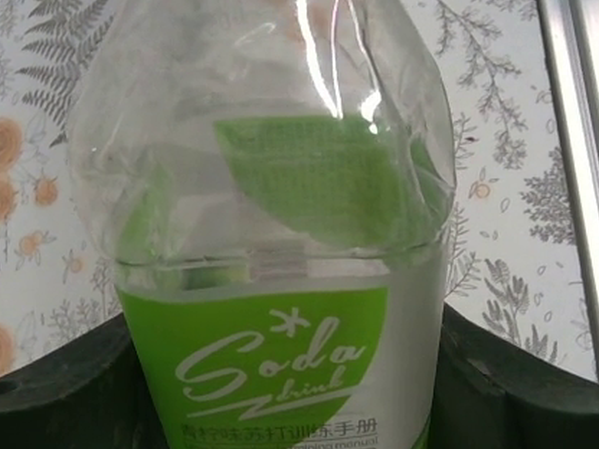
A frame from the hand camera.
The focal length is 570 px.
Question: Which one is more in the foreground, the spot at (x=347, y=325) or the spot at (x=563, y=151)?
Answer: the spot at (x=347, y=325)

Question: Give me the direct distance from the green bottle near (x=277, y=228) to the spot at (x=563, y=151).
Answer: 28.3 centimeters

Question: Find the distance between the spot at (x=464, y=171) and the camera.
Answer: 32.3 centimeters

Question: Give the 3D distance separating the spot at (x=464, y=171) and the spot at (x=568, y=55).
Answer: 8.8 centimeters

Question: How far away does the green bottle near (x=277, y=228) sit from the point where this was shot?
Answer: 7.6 centimeters

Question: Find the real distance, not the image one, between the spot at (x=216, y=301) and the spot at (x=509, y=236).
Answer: 26.8 centimeters

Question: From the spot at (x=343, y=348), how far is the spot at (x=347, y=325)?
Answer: 0.4 centimeters

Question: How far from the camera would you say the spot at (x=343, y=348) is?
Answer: 8.1 centimeters

